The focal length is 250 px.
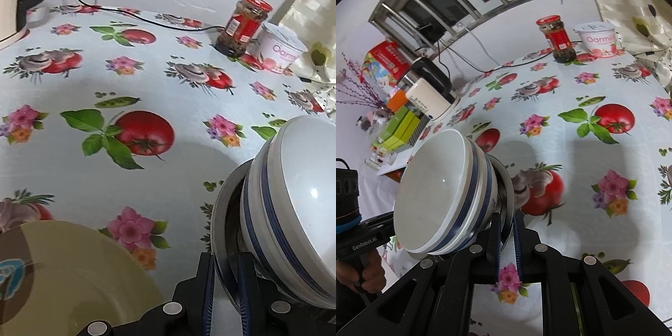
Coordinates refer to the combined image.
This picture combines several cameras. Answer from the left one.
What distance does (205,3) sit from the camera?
22.80 inches

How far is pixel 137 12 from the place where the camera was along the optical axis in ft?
1.574

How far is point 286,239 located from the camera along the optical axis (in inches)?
3.28

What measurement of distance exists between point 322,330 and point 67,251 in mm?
150

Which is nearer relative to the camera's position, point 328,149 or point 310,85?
point 328,149

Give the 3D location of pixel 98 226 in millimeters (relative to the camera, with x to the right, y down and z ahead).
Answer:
(-59, 45, 193)

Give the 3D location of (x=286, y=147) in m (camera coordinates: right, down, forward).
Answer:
(0.058, -0.011, 0.111)

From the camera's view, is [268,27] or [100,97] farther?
[268,27]

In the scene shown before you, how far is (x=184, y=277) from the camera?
0.605ft

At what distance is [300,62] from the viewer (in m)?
0.595

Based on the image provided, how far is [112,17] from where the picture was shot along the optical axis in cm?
43.8

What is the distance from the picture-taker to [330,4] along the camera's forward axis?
0.453 meters

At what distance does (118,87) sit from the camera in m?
0.302

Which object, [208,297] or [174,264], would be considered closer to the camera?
[208,297]

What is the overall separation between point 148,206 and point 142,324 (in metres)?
0.151

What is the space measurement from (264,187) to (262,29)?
48.5cm
